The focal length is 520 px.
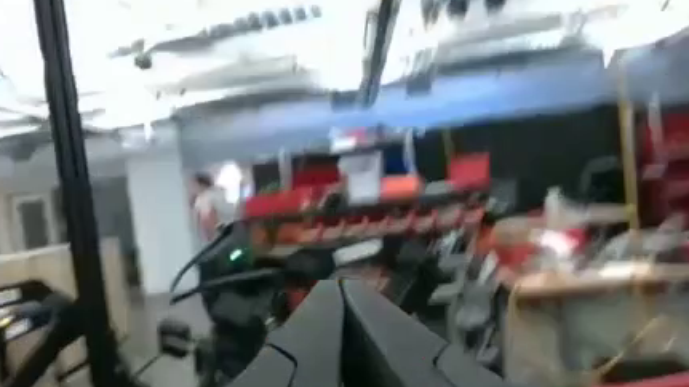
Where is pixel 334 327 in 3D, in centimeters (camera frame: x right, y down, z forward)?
(-0.2, 2.1, 8.0)

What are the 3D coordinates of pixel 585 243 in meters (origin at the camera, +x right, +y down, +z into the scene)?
(1.196, 0.256, 2.721)

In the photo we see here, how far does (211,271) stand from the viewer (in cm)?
65.8

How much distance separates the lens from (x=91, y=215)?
2.389 feet

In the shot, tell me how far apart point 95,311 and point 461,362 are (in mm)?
765

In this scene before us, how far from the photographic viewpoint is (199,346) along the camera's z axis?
58.4 cm

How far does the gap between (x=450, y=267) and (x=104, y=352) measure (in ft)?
5.917

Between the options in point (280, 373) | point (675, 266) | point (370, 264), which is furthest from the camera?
point (675, 266)

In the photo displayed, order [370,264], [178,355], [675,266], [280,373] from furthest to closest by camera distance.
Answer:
[675,266]
[370,264]
[178,355]
[280,373]

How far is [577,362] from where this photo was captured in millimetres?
2640

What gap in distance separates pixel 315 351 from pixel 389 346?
11mm

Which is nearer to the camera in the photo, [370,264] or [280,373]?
[280,373]

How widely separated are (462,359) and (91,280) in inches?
30.00

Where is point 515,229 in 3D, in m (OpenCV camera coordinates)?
(0.885, 0.193, 2.823)

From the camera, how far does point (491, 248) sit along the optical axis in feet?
7.964

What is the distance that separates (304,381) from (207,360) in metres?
0.564

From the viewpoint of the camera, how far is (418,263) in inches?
32.75

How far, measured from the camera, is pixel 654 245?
8.231 ft

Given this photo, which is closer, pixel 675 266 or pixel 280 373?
pixel 280 373

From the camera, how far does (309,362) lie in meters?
0.067

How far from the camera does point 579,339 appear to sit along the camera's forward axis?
2.664 meters

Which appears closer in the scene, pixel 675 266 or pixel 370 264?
pixel 370 264
